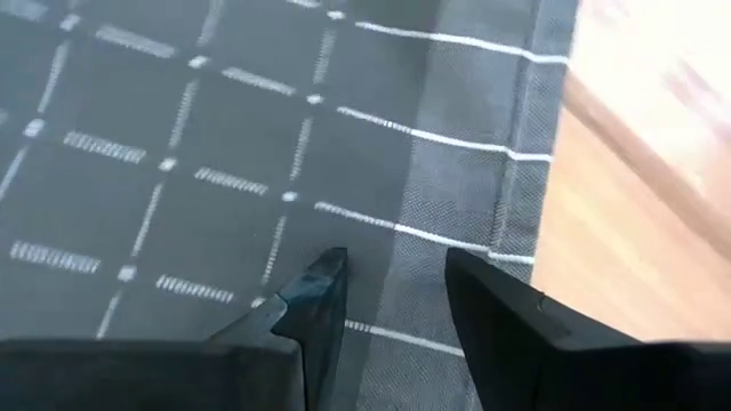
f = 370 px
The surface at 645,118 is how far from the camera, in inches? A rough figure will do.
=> It's roughly 6 inches from the lens.
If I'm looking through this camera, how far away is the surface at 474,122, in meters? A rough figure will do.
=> Close to 0.12 meters.
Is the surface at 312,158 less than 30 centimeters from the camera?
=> Yes.
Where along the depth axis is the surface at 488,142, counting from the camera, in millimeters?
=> The surface at 488,142 sits about 122 millimeters away.
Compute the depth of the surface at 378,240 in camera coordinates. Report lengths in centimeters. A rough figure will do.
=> That's 11 centimeters.
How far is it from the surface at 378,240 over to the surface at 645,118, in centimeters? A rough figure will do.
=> Straight line: 12 centimeters.
